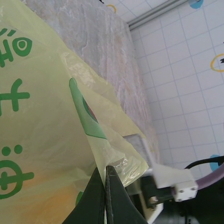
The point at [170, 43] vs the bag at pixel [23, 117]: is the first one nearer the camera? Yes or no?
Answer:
No
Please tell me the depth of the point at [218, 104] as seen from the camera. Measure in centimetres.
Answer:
That's 70.6 centimetres.
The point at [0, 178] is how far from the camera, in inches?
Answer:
It's roughly 6.7 inches from the lens.
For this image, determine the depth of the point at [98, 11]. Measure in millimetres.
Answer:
I'd estimate 567 millimetres.
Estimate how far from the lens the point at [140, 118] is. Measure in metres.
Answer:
Roughly 0.658 metres.
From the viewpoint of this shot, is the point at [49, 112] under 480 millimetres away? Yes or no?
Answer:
Yes
